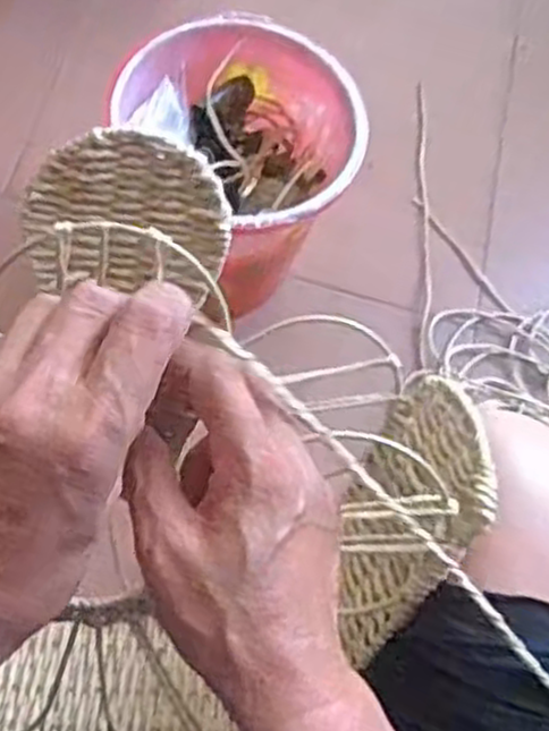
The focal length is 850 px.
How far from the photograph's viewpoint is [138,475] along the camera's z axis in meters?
0.358

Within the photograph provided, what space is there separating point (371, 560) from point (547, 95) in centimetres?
101.2

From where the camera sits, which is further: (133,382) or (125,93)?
(125,93)

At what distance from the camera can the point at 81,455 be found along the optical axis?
27.9 cm

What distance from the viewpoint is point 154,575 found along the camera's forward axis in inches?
13.38

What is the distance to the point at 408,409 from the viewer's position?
0.531 metres

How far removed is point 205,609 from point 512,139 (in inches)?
42.53

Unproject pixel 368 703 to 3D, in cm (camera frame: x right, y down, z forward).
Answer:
(3.5, 13.4, 36.2)

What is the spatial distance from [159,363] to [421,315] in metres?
0.762

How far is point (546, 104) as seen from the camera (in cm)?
129.8

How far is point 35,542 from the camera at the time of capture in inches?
11.18

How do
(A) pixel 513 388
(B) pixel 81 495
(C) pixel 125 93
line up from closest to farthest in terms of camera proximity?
(B) pixel 81 495
(C) pixel 125 93
(A) pixel 513 388

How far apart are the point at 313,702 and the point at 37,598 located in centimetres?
11.5

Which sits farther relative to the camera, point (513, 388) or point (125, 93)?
point (513, 388)

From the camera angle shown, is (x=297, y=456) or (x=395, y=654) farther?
(x=395, y=654)

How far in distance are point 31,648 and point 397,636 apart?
23.9cm

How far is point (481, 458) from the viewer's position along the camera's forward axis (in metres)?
0.450

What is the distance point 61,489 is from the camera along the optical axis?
0.279m

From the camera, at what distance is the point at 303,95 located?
866 mm

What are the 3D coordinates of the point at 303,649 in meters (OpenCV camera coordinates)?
(0.009, 0.108, 0.343)

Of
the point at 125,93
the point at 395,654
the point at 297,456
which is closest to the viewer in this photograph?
the point at 297,456

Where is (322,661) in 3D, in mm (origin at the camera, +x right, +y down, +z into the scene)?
(17, 114, 350)

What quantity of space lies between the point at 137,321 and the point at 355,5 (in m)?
1.001
